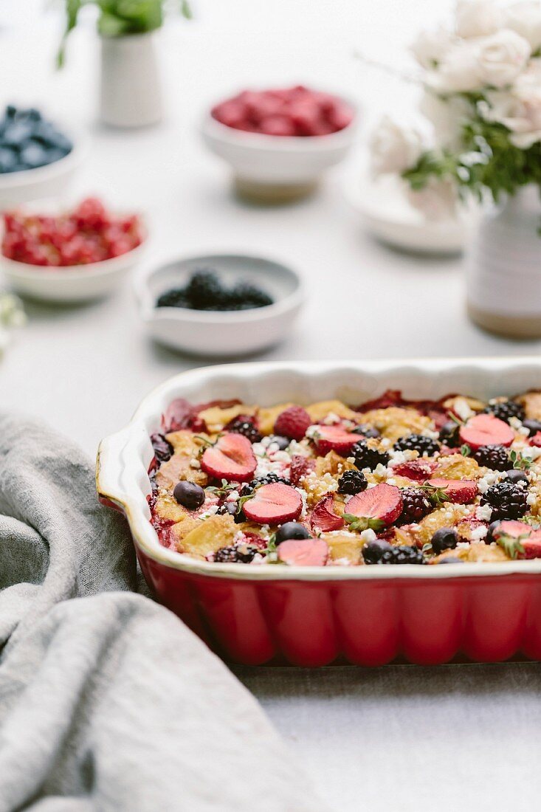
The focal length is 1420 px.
[INFO] the sliced strawberry near (378, 503) real-world length: 1.3 inches.
[INFO] the white ceramic pot near (130, 81) major axis length: 3.6 inches.
[INFO] the white ceramic pot near (130, 81) width across: 2.4 inches.
[INFO] less depth (the baking dish handle near (123, 467) vs the white ceramic pot near (130, 81)): The baking dish handle.
[INFO] the white bowl of raspberries near (280, 139) width across: 5.2 inches.
